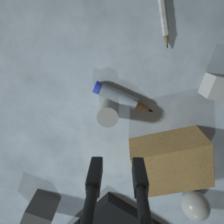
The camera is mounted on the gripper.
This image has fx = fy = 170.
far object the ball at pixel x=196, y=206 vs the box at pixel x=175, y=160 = The ball
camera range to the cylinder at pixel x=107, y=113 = 0.229 metres
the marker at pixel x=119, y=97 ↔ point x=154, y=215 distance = 0.283 metres
